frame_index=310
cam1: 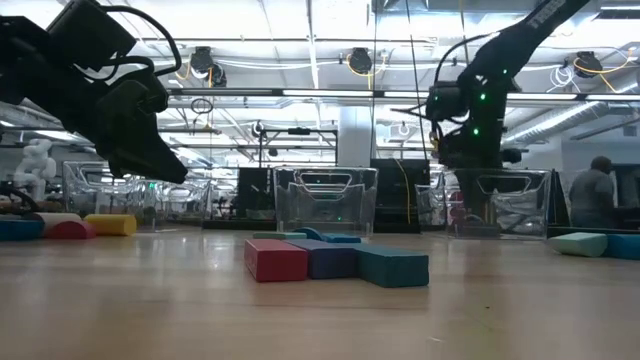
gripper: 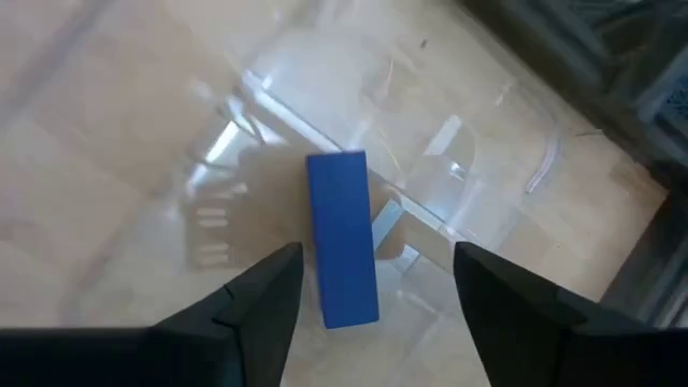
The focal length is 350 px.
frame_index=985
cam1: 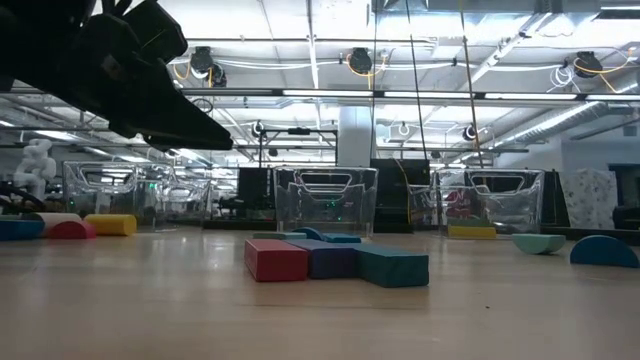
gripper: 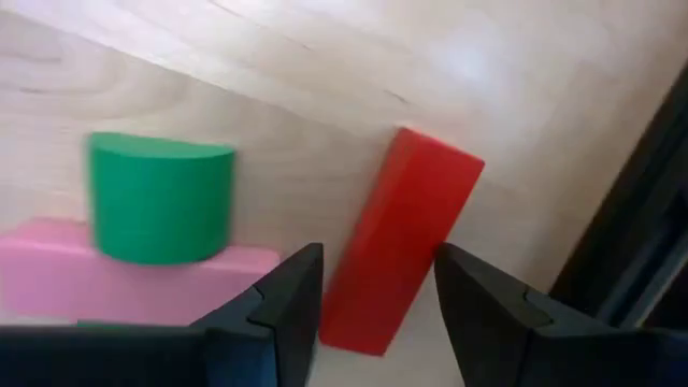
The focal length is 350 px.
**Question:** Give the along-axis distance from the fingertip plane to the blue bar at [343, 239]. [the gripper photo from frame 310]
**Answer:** 0.033 m

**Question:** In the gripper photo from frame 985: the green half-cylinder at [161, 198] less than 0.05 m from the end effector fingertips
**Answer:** No

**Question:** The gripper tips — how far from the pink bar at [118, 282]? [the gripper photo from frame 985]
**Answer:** 0.081 m

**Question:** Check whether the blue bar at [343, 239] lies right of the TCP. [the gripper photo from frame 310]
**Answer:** No

